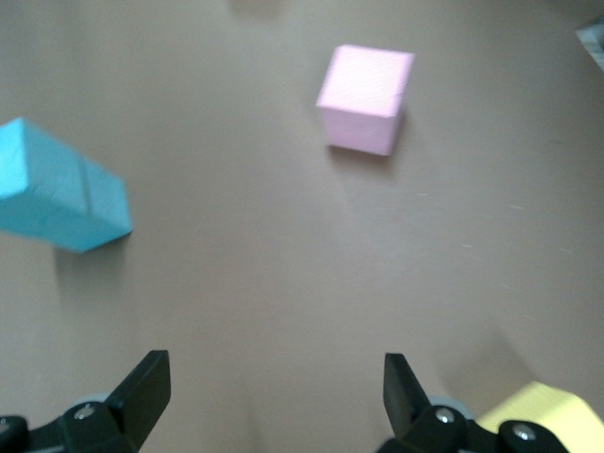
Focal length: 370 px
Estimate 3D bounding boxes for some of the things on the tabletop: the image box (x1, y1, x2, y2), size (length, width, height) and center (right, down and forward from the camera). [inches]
1. pink cube: [316, 44, 414, 156]; [2.6, 2.6, 2.5]; [2.2, -4.2, 12.7] in

